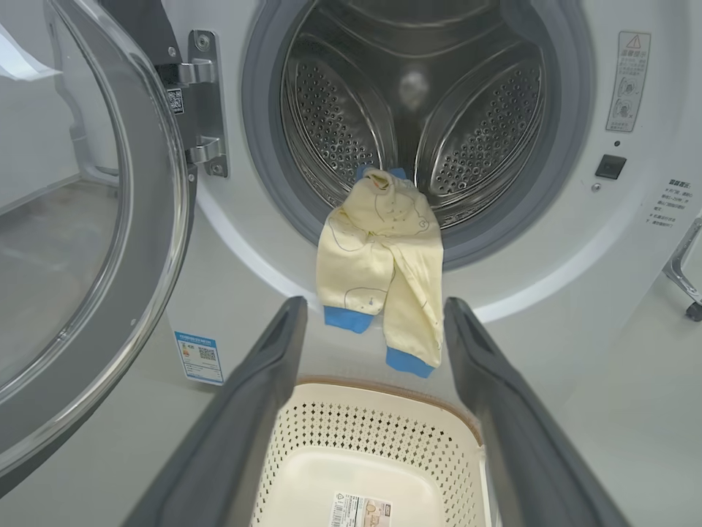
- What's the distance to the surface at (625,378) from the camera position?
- 71.5 centimetres
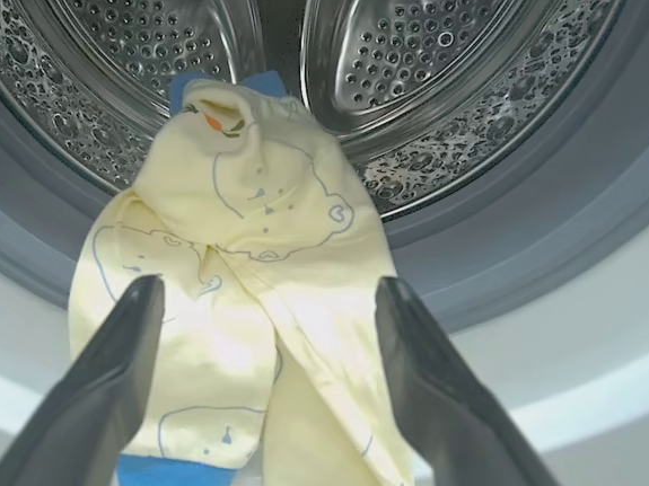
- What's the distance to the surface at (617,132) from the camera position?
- 21.3 centimetres
